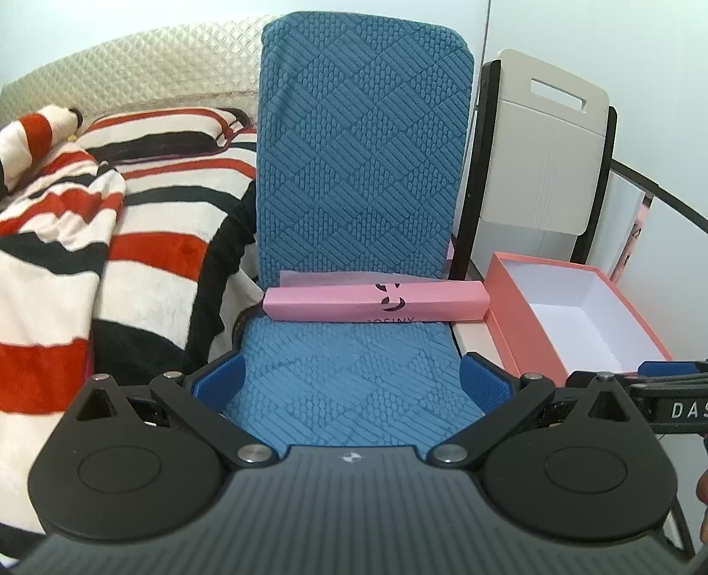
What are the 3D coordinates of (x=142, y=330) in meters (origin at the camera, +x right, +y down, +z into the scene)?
(-0.237, 0.054, 0.319)

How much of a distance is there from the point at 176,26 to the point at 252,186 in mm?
1068

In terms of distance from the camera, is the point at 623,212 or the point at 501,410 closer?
the point at 501,410

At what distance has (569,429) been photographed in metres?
0.059

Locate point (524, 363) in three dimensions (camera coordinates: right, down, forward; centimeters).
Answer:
(28.3, 13.5, 48.9)

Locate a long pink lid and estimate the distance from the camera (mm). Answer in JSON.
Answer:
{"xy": [375, 302], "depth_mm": 607}

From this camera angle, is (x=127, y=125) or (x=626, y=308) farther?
(x=127, y=125)

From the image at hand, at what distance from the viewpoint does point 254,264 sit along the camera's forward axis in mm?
636

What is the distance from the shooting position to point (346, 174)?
1.835 feet

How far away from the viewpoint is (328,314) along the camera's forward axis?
0.608 m

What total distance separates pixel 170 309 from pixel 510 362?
1.795 feet

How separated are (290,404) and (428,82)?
0.563 metres

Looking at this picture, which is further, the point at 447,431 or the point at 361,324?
the point at 361,324

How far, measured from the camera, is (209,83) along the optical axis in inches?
45.29

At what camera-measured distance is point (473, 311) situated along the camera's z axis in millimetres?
641

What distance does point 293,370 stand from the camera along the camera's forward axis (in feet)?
1.652

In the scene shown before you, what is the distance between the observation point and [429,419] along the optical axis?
0.451 m

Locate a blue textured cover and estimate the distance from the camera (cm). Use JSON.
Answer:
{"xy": [354, 177], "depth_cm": 56.3}

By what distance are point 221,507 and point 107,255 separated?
0.492 metres
